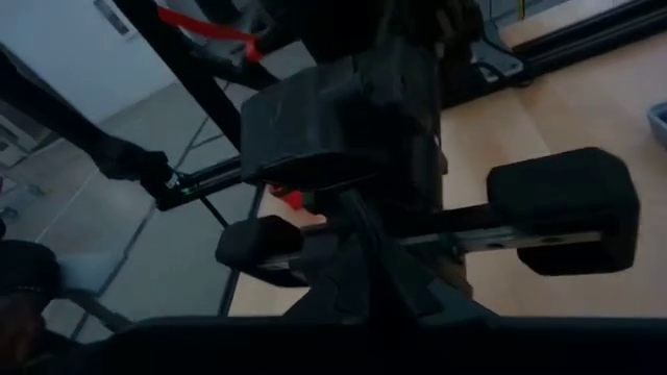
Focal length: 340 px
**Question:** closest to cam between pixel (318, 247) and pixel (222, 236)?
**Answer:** pixel (318, 247)

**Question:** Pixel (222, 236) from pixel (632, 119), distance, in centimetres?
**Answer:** 43.3

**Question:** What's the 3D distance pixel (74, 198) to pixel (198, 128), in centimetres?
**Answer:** 153.0

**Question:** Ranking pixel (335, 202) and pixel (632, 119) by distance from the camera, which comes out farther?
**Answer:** pixel (632, 119)

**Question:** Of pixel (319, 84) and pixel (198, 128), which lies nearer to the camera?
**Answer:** pixel (319, 84)

